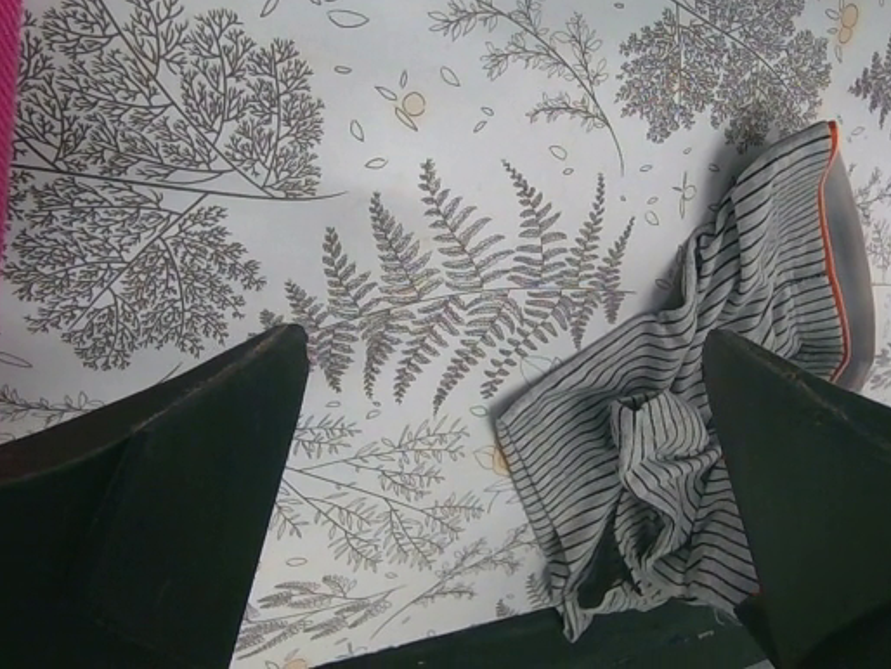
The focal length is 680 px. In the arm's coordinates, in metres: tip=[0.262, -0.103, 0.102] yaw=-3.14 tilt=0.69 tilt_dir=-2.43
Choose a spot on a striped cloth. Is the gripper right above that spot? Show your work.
Striped cloth: pixel (621, 479)
Where the gripper would land: (363, 217)
Error right in the picture ≈ 0.093 m
Error up in the picture ≈ -0.131 m
Picture right, in the arm's axes = (cos(yaw), sin(yaw)) = (cos(-3.14), sin(-3.14)) = (-1.000, -0.002)
Picture up, in the arm's axes = (-sin(yaw), cos(yaw)) = (0.002, -1.000)
Move = error right × picture right + error up × picture up = 0.093 × (-1.000, -0.002) + (-0.131) × (0.002, -1.000) = (-0.093, 0.131) m
New position = tip + move = (0.262, -0.103) + (-0.093, 0.131) = (0.169, 0.028) m
Distance to move = √((-0.093)² + 0.131²) = 0.161 m
Lined up (within 0.02 m)? 0.161 ≥ 0.02, so no
